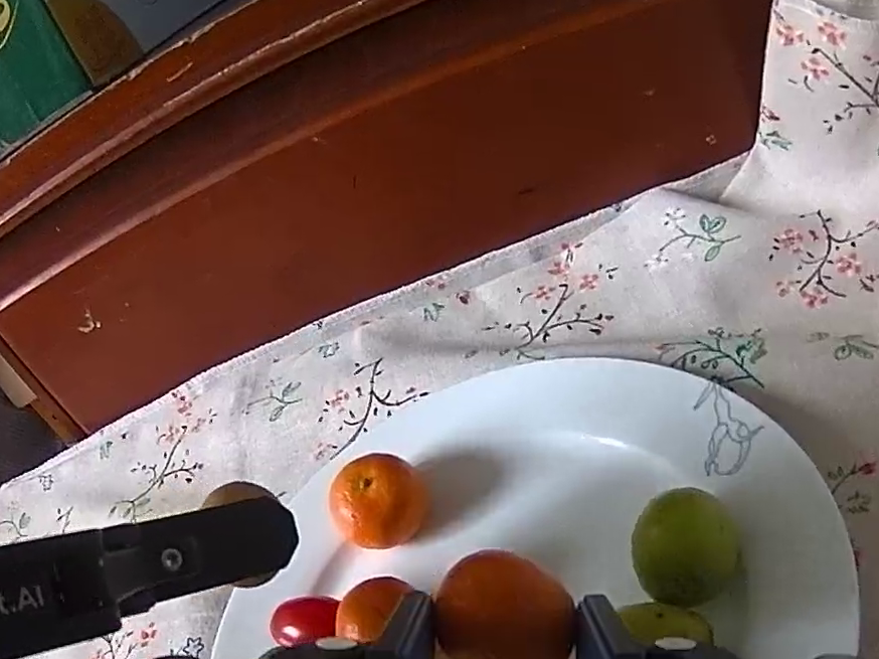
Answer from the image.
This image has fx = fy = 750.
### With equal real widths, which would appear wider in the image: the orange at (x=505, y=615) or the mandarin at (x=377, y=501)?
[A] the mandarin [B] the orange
B

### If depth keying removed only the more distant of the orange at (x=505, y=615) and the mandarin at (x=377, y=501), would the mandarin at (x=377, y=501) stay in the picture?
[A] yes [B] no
B

